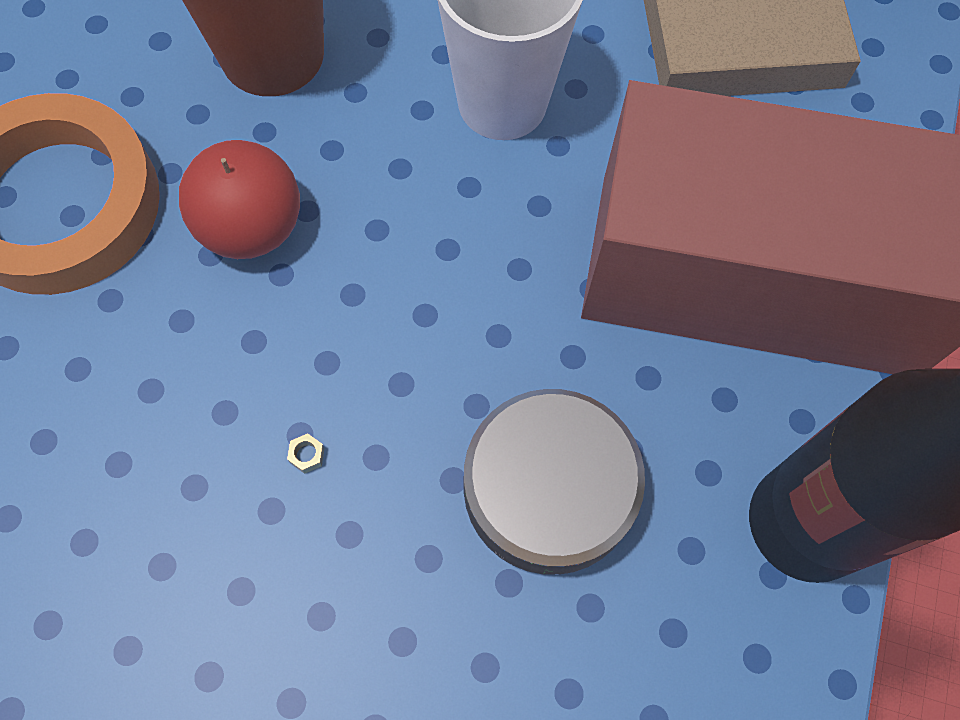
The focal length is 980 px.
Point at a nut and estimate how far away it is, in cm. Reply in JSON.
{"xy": [300, 444], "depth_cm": 49.1}
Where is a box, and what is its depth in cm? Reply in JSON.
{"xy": [779, 230], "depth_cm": 44.0}
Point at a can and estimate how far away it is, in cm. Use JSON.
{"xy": [553, 481], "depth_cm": 45.6}
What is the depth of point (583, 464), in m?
0.46
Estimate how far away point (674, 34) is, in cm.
55.6
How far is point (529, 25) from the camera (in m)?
0.54
